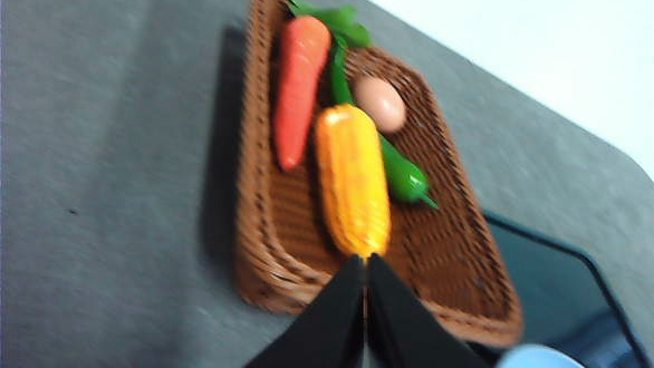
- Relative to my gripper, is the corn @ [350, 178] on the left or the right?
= left
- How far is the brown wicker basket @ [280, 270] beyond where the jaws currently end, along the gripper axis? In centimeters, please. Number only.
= 9.0
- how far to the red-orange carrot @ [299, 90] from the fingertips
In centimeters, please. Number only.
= 27.3
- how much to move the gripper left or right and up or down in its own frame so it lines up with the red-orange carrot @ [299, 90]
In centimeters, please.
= 5.1 to the left, then 2.4 down
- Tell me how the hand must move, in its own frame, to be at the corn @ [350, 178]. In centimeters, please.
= 1.1 to the left, then 6.7 down, then 20.1 forward
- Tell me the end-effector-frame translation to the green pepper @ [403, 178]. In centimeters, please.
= 2.9 to the right, then 9.3 down, then 25.9 forward
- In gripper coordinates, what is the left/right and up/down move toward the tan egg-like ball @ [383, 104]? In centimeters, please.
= 1.5 to the right, then 5.3 down
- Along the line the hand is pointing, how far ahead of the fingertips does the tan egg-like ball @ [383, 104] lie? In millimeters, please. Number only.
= 335
